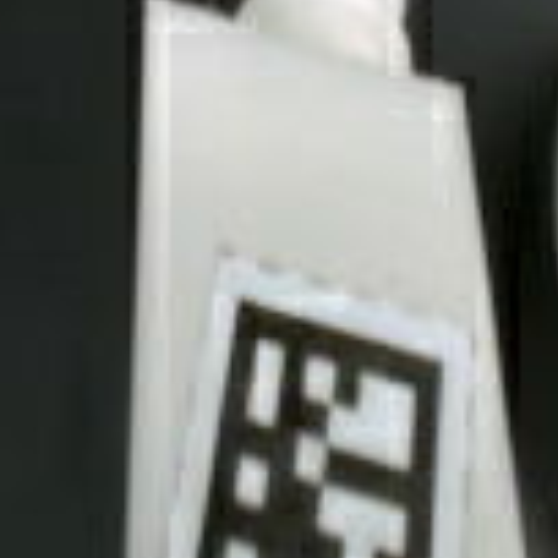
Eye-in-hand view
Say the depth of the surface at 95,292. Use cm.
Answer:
It's about 20.1 centimeters away.
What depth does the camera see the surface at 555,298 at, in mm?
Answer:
I'd say 202 millimeters.
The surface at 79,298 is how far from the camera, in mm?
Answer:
The surface at 79,298 sits about 201 millimeters away.
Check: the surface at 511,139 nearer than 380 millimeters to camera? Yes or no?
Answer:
Yes
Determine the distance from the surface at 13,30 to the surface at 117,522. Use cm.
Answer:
About 7.3 centimeters apart.
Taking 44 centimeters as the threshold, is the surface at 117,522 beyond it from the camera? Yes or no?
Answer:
No
